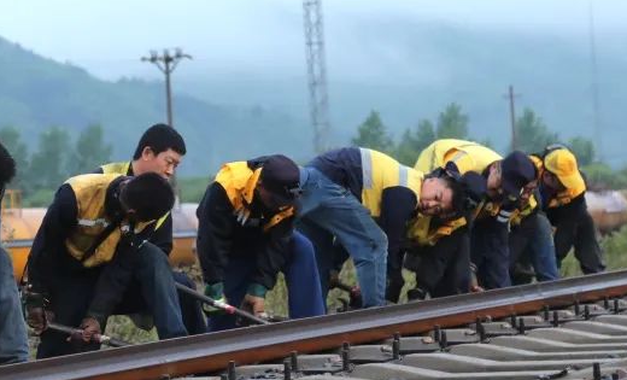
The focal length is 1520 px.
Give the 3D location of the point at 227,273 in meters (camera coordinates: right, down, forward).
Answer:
(-0.52, 0.50, 9.20)

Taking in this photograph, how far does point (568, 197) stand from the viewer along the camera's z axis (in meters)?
14.5

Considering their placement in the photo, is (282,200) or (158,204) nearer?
(158,204)

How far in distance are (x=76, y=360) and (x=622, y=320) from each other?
3469 millimetres

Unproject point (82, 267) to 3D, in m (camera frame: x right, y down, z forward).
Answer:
(-1.17, 0.39, 7.73)

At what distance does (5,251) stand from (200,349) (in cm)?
100

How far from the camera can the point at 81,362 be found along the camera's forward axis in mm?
5900

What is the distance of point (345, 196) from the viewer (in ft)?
31.2

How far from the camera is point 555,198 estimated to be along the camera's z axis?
568 inches

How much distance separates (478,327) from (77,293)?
2.05 meters

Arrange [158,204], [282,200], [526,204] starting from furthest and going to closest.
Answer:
[526,204] → [282,200] → [158,204]

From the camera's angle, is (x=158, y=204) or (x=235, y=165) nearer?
(x=158, y=204)

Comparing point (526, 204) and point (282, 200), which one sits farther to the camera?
point (526, 204)

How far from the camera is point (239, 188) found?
28.7 ft

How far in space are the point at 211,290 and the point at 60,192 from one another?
5.78ft

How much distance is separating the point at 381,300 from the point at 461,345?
2440mm

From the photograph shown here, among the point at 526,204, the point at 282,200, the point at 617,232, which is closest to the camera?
the point at 282,200

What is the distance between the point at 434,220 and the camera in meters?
10.6

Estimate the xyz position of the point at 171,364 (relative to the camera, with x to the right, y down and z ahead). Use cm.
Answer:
(-54, 67, 584)

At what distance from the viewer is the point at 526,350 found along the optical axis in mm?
6920

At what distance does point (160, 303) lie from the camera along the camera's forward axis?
7746 mm

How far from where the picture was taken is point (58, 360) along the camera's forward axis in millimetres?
5869

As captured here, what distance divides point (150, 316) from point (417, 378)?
2642mm
